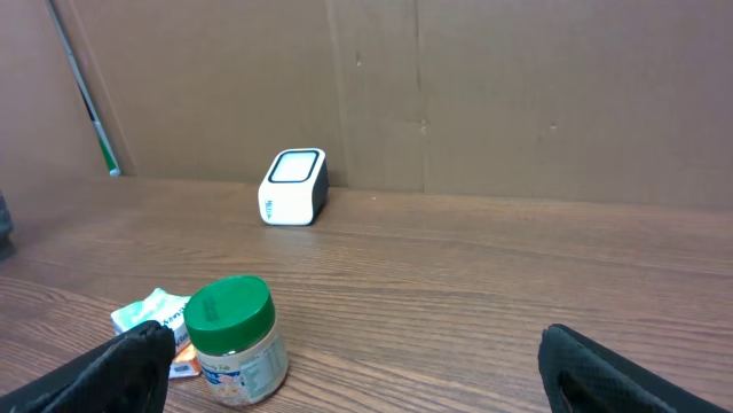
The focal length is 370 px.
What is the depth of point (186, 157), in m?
0.864
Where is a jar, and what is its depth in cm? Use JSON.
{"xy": [230, 316], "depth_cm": 27.0}
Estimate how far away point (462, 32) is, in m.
0.524
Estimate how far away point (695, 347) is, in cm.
30.3
